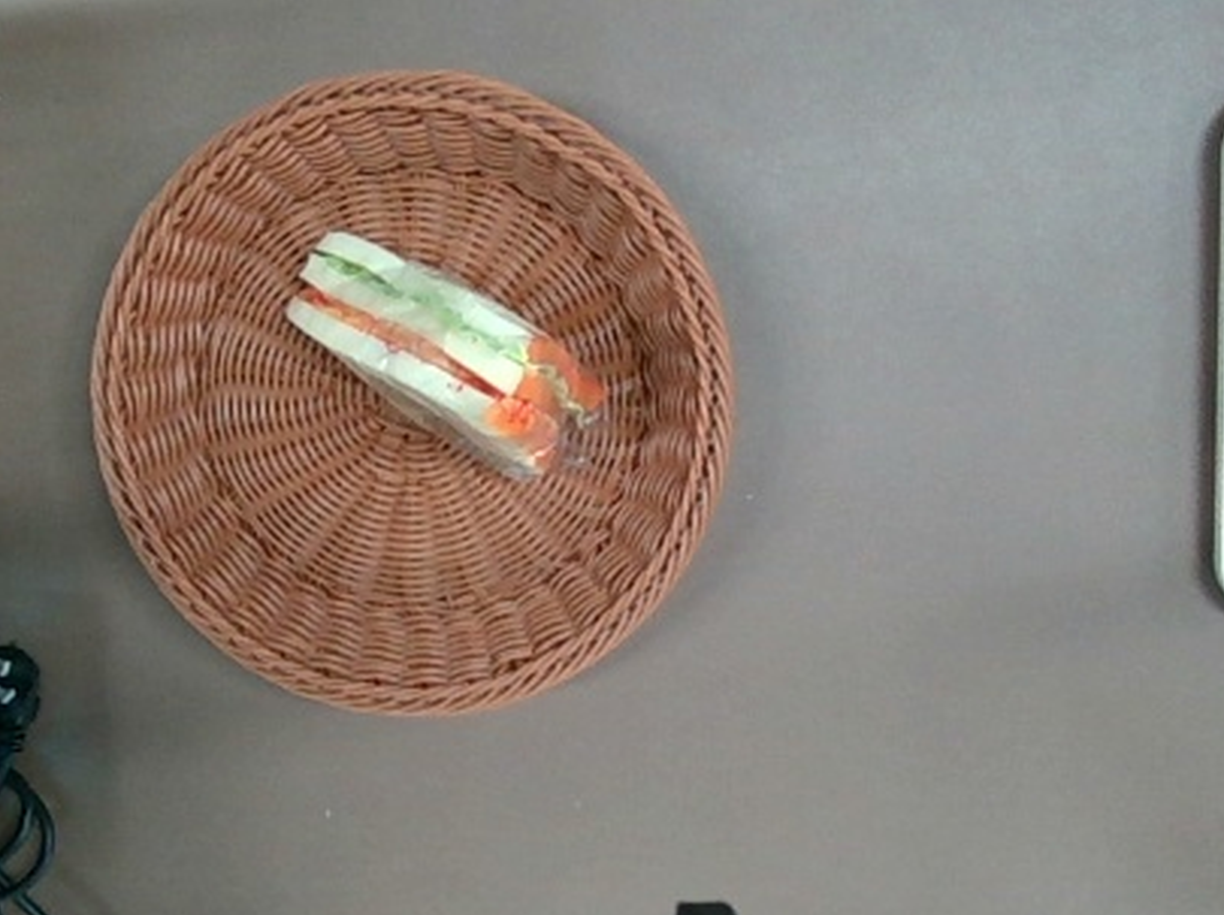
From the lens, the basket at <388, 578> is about 59.5 cm away.
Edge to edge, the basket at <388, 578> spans 29.2 cm.
